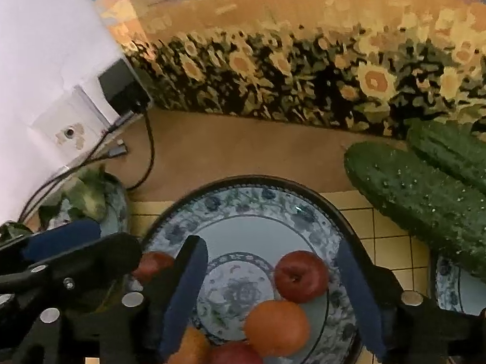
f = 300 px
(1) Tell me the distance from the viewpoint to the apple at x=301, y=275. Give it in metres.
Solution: It's roughly 0.15 metres from the lens.
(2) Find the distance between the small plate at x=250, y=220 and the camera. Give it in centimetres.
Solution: Approximately 21 centimetres.
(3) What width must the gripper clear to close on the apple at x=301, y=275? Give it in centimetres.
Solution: Around 3 centimetres, I'd say.
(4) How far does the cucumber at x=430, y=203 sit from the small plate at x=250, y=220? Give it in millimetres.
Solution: I get 126 millimetres.
